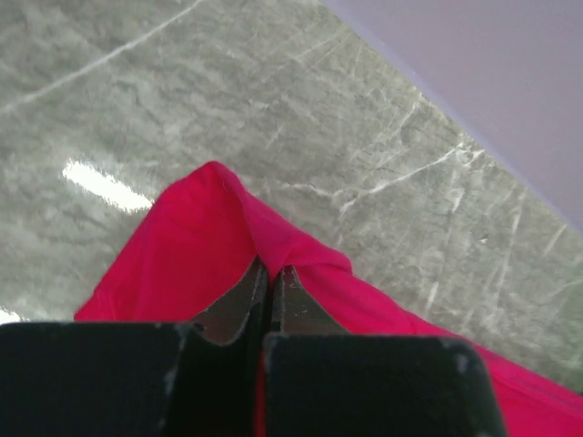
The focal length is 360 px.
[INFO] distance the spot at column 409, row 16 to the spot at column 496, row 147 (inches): 7.6
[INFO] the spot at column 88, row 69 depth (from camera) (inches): 10.3
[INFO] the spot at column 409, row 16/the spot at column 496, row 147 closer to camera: spot at column 409, row 16
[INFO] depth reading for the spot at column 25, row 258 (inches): 9.7
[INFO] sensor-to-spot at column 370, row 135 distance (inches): 13.9
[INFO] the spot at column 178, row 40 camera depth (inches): 11.2
